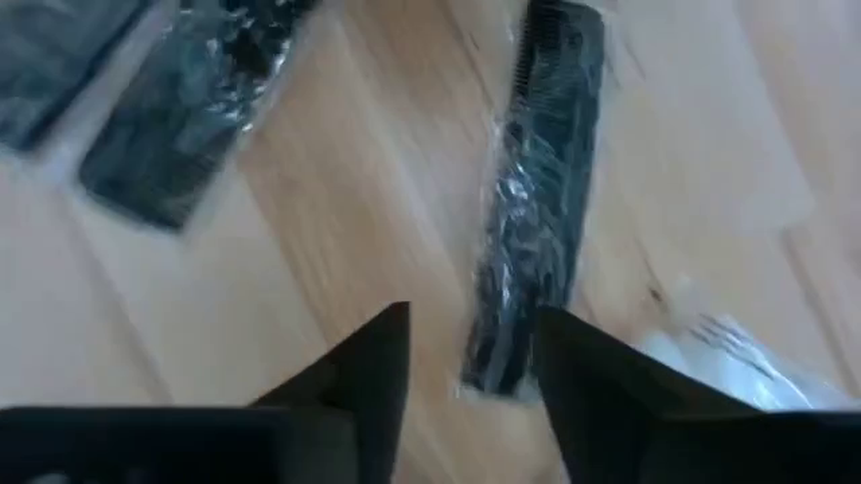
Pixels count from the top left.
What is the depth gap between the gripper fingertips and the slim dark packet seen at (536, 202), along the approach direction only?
About 1.1 in

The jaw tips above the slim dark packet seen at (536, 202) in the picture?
No

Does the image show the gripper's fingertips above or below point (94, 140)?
Below

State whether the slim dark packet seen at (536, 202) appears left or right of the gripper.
Right

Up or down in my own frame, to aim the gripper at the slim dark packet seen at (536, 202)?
Up

